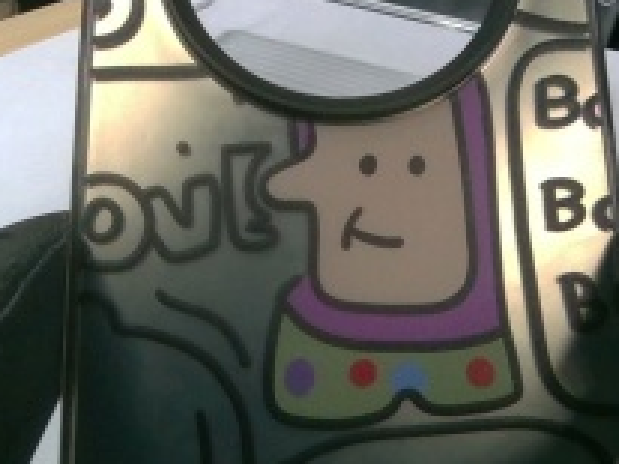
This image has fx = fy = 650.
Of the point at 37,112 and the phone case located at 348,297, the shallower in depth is the phone case located at 348,297.
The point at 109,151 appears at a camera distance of 8.3 cm.
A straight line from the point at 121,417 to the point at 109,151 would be 3.3 cm long.
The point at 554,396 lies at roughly 8.0 cm from the camera.
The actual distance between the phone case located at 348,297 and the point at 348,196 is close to 1.3 cm.
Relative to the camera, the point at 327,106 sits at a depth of 8.3 cm.
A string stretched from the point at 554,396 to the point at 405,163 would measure 3.4 cm.
